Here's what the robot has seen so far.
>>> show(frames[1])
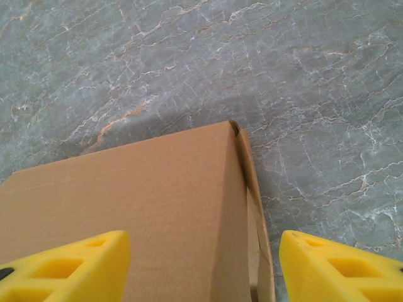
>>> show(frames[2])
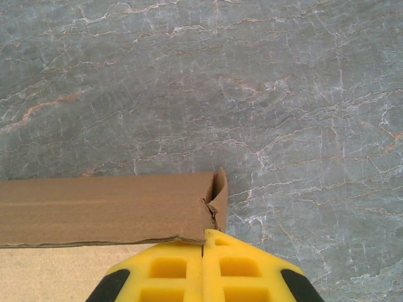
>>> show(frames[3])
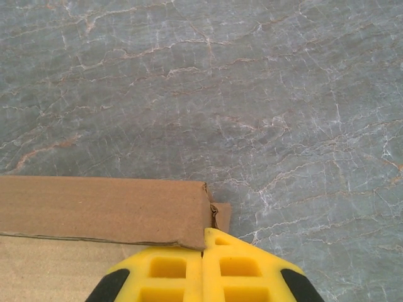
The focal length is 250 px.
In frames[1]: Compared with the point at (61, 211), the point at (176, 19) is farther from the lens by four inches.
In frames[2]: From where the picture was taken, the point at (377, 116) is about eleven inches away.
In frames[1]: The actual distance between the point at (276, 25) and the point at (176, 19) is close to five inches.
